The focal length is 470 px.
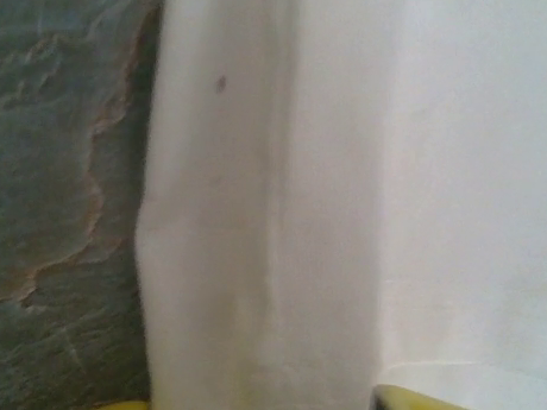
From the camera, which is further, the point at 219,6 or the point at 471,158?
the point at 471,158

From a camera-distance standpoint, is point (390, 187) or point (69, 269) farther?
point (390, 187)

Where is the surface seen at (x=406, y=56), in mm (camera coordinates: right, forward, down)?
(29, 105, -32)

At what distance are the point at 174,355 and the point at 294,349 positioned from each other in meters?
0.027

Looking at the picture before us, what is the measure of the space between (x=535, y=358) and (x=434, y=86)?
0.096 metres

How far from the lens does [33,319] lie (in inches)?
3.24

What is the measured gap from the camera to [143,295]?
90mm

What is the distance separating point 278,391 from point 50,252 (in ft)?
0.193

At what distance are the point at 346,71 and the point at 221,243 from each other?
0.146ft

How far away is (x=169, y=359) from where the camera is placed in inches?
3.87

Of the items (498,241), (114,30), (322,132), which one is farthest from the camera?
(498,241)

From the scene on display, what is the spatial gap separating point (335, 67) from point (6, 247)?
7.2 cm

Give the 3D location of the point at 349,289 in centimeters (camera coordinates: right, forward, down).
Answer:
(1.8, 11.2, 2.0)

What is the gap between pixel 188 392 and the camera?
0.101m

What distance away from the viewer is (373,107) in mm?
104

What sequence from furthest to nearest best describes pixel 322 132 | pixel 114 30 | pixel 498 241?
pixel 498 241, pixel 322 132, pixel 114 30

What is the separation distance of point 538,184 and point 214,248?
0.295 feet

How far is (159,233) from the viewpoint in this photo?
9.3cm

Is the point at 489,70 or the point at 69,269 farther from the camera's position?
the point at 489,70

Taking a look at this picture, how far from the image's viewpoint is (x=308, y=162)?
10.1 cm

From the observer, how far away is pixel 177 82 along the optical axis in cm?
8.4

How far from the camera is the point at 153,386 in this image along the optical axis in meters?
0.097

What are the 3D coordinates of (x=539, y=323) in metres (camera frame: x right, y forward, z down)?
(0.081, 0.144, 0.037)
